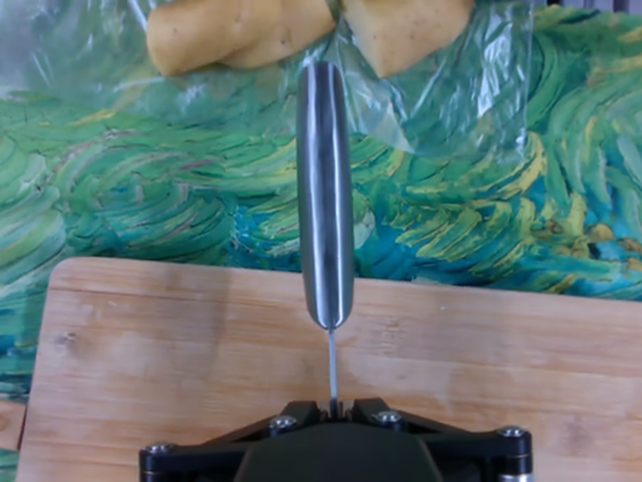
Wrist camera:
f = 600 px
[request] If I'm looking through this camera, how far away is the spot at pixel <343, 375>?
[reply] Somewhere near 30.5 centimeters.
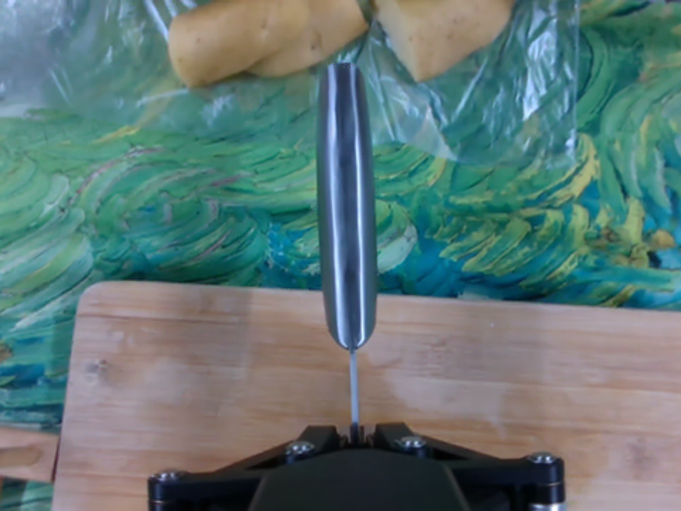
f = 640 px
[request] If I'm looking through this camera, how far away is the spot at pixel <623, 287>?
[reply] Somewhere near 31.8 centimeters.
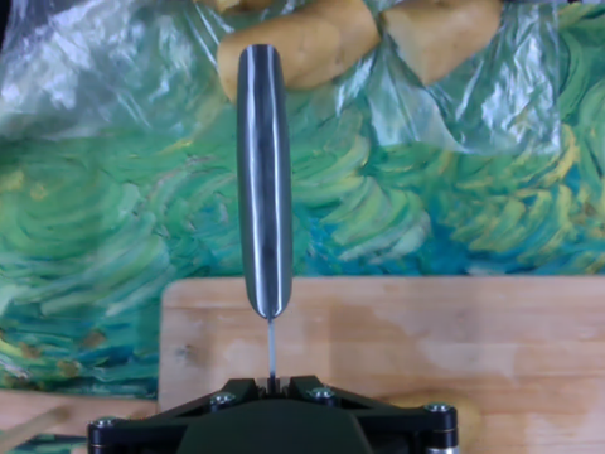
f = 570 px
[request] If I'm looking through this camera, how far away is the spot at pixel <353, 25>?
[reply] Somewhere near 35.5 centimeters.
